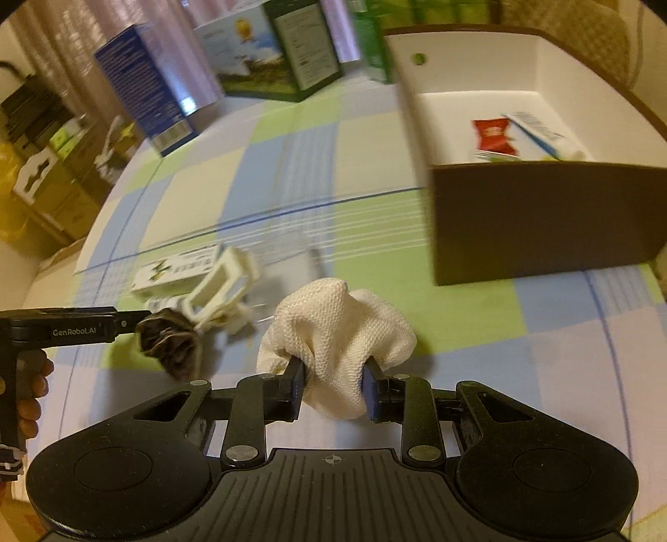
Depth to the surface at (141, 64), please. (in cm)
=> Close to 36.2 cm.
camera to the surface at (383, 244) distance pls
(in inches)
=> Maybe 11.0 in.
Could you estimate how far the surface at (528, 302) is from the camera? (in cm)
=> 21.2 cm or so.
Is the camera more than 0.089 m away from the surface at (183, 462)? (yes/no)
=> no
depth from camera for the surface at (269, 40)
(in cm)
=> Looks like 37.7 cm.
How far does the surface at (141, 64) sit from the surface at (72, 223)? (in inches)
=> Just about 39.4 in.
